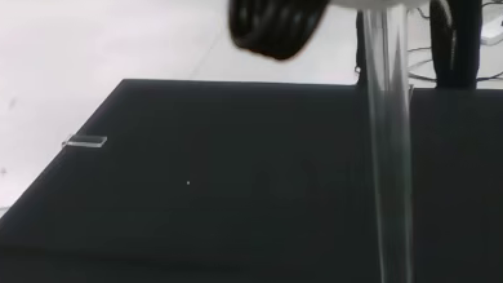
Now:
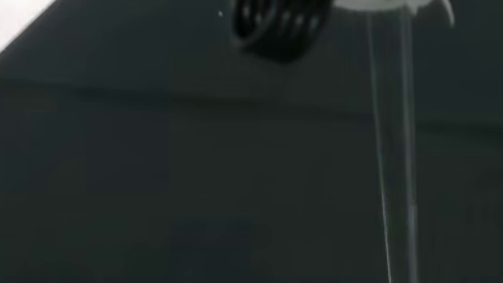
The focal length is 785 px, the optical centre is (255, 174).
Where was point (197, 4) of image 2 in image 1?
[168, 175]
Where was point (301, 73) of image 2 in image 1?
[258, 238]
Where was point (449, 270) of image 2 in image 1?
out of view
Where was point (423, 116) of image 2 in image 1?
[357, 277]
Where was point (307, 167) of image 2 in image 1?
out of view
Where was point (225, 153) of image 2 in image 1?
out of view
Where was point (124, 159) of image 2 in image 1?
out of view
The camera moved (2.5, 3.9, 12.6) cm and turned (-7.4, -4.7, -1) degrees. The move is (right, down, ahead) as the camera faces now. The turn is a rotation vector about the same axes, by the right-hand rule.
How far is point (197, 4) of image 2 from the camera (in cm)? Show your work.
Same point in image 1: (168, 175)
Lens distortion: small
With the camera's turn undone = (168, 175) rotated by (7.4, 4.7, 1) degrees = (233, 72)
Shift in y = 72 - 4 = 68 px
Pixels from centre = 72 - 174 = -102 px
Depth = (focal length * move down - pixels from centre * move ahead) / shift = (785 * 3.9 - (-102) * 12.6) / 68 = (3061.5 - (-1285.2)) / 68 = 4346.7 / 68 = 63.9 cm
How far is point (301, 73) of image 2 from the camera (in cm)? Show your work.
Same point in image 1: (258, 238)
Lens distortion: small
With the camera's turn undone = (258, 238) rotated by (7.4, 4.7, 1) degrees = (322, 137)
Shift in y = 137 - 73 = 64 px
Pixels from centre = 137 - 174 = -37 px
Depth = (focal length * move down - pixels from centre * move ahead) / shift = (785 * 3.9 - (-37) * 12.6) / 64 = (3061.5 - (-466.2)) / 64 = 3527.7 / 64 = 55.1 cm
